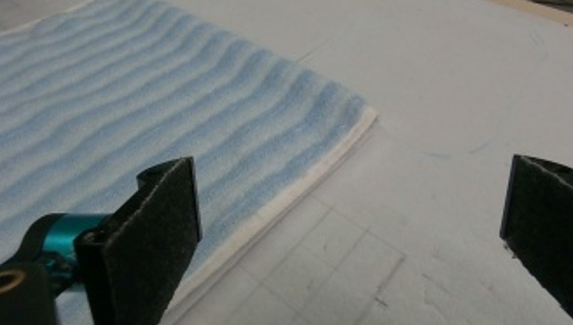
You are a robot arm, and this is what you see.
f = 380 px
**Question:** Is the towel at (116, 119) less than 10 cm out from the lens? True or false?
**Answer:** False.

